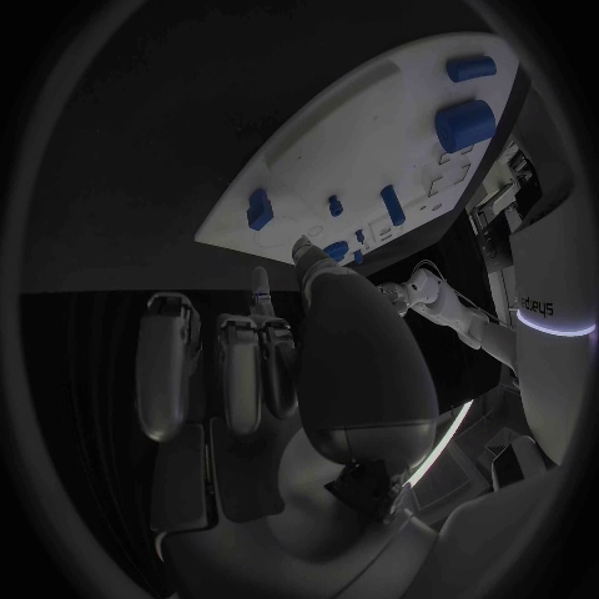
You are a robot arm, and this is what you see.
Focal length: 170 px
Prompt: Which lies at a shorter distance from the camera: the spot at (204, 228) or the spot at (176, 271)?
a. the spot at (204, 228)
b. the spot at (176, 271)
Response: a.

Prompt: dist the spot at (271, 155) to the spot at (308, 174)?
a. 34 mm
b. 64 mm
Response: a.

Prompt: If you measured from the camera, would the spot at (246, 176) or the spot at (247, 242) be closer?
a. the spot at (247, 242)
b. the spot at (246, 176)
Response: b.

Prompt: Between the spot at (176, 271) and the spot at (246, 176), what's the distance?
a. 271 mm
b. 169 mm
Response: b.

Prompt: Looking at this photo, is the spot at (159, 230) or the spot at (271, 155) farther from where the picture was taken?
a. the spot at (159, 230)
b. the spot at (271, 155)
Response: a.

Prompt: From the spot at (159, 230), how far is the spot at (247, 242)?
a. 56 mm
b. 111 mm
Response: b.

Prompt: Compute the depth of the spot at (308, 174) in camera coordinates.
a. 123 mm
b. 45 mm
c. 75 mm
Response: a.

